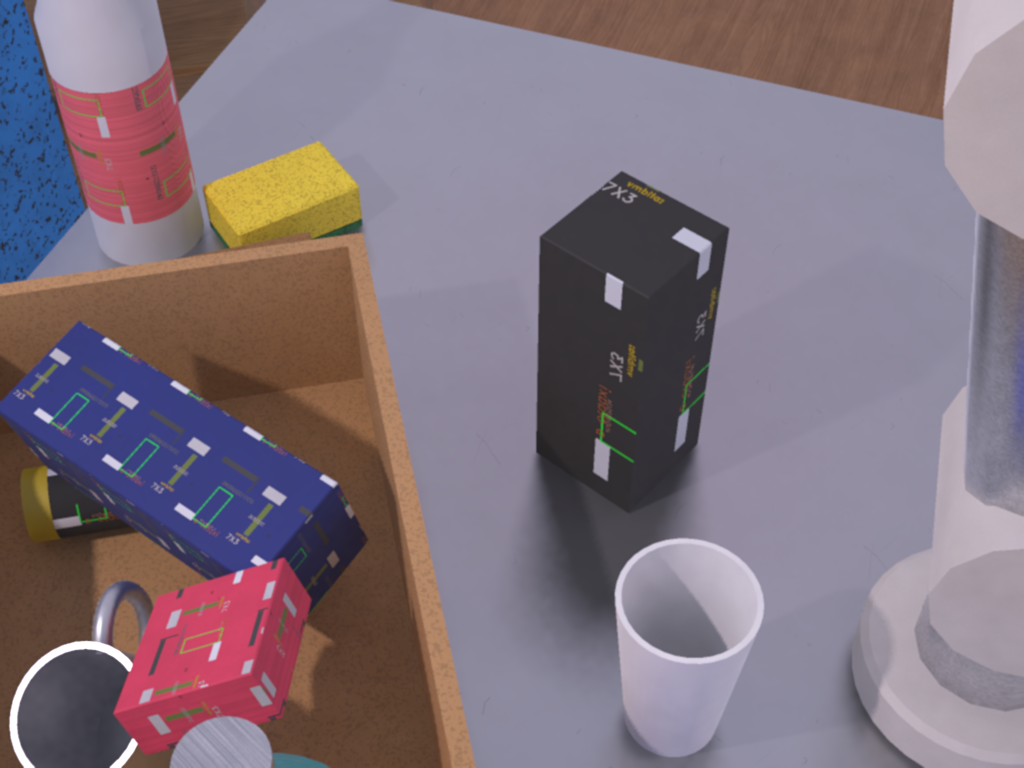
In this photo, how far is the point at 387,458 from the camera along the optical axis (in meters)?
0.784

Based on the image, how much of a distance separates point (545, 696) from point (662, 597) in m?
0.095

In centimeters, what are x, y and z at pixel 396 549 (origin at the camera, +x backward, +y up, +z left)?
(-85.4, -9.8, 6.8)

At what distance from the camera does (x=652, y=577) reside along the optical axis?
734mm

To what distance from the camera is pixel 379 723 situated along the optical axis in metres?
0.778

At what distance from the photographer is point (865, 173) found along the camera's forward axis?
3.568ft

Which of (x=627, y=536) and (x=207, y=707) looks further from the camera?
(x=627, y=536)

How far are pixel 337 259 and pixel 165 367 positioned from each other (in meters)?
0.134

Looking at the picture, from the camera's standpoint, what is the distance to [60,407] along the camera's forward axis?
2.550 feet

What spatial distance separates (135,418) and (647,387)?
27.7 centimetres

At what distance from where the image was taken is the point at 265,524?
721 mm

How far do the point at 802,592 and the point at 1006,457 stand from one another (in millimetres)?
240

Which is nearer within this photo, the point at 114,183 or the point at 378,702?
the point at 378,702

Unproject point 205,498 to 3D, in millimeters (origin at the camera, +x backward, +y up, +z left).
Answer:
(-734, -58, 156)

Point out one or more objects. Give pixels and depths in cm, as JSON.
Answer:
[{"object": "cup", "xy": [685, 621], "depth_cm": 76.3}]

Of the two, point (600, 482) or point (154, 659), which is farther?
point (600, 482)

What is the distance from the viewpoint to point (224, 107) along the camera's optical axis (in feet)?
3.749

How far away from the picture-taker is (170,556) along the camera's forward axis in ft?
2.792
